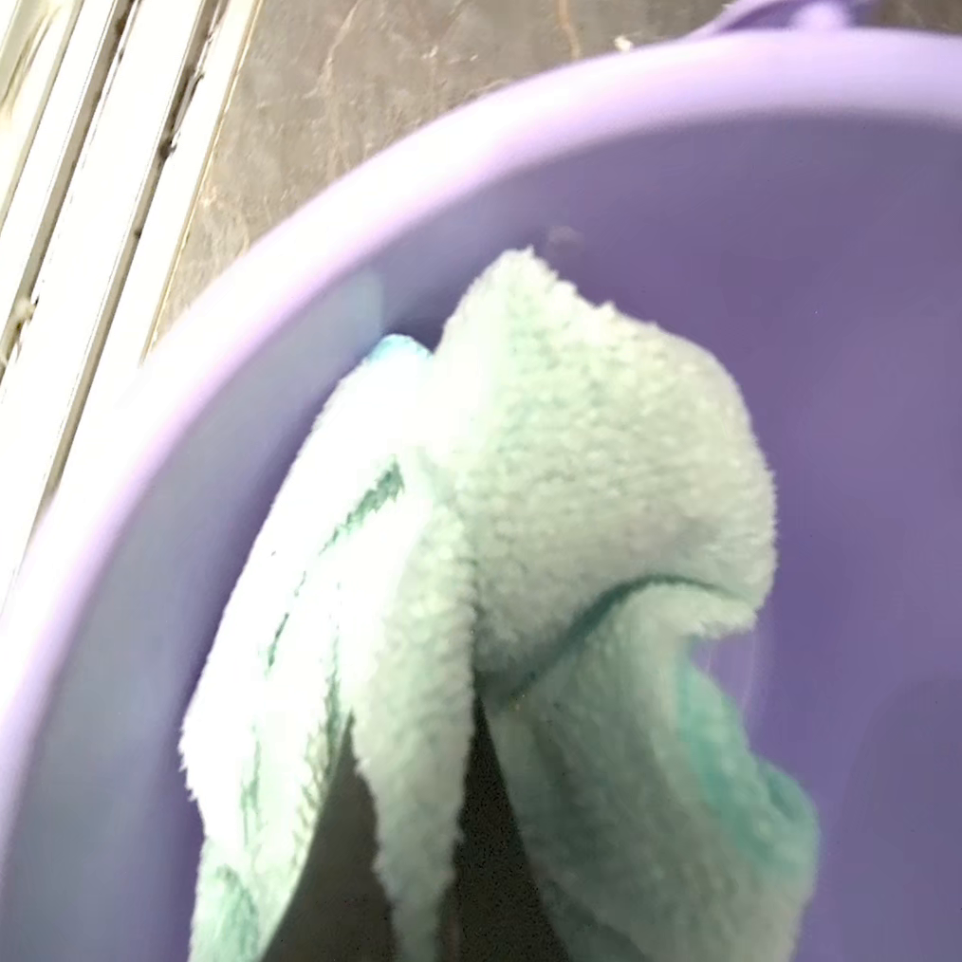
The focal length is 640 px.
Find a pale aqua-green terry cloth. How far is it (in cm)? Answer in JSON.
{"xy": [464, 492], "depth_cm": 7.7}
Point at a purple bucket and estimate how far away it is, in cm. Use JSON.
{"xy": [736, 149], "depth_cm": 7.8}
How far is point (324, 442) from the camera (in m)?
0.09
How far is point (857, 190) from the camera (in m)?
0.08
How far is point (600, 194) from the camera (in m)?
0.08
